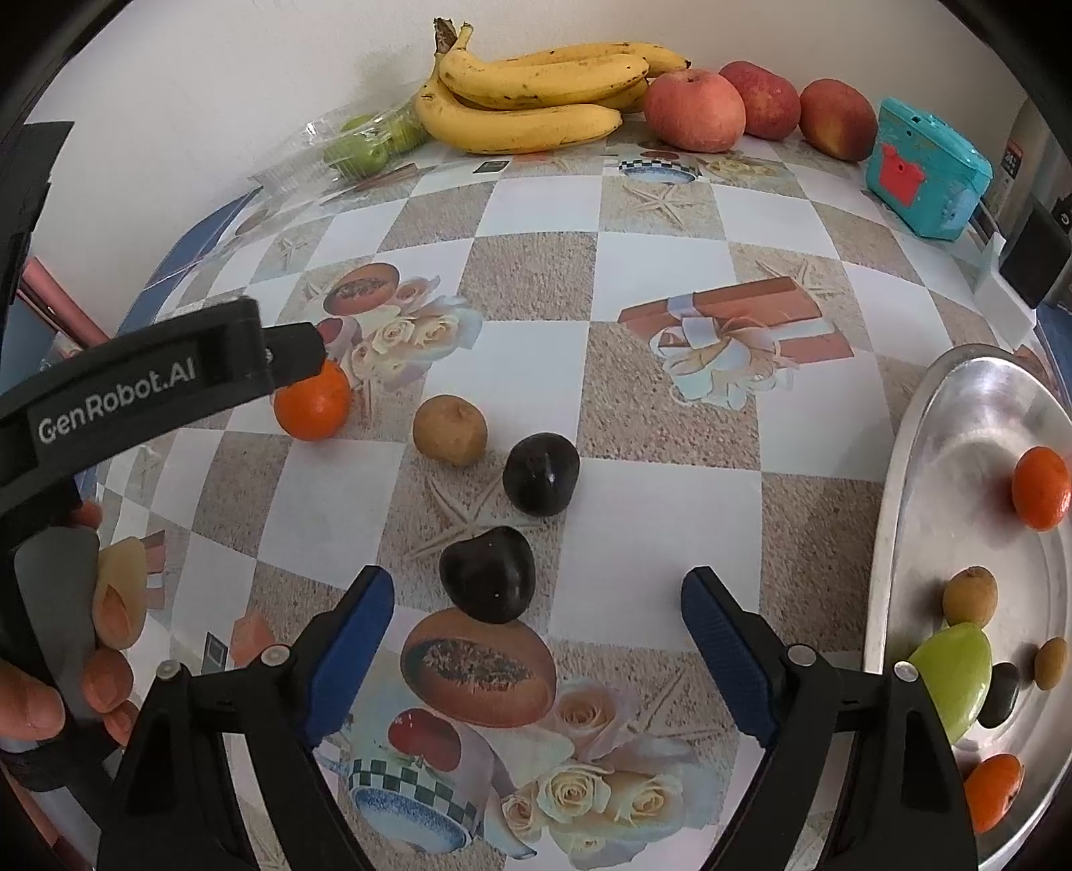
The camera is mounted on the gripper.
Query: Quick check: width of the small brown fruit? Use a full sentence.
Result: The small brown fruit is approximately 2.7 cm in width.
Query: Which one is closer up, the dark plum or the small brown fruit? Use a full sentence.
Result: Checking the dark plum against the small brown fruit, the one with less depth is the dark plum.
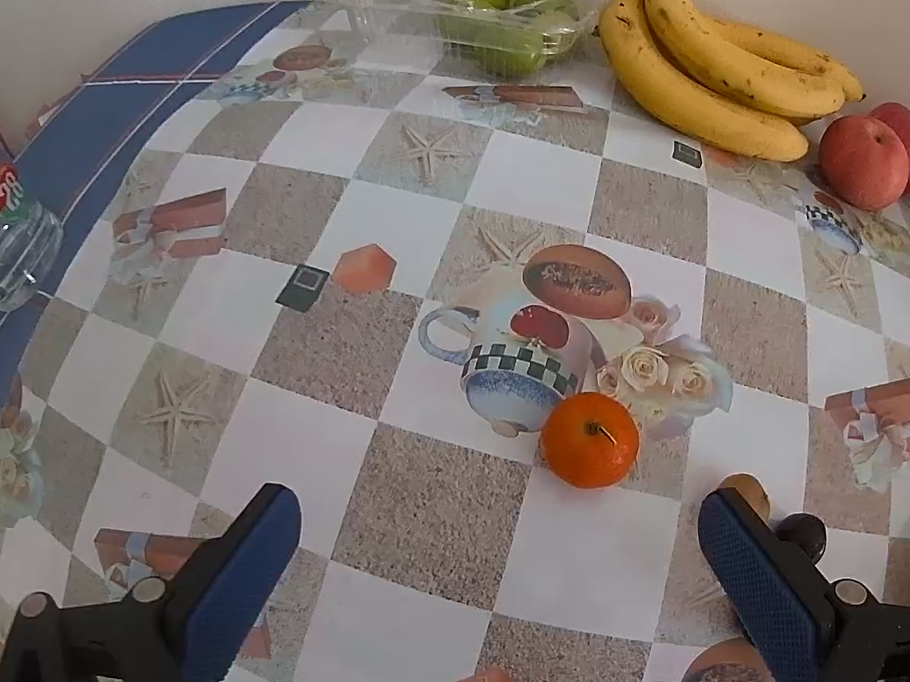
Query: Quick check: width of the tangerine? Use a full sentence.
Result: The tangerine is approximately 3.7 cm in width.
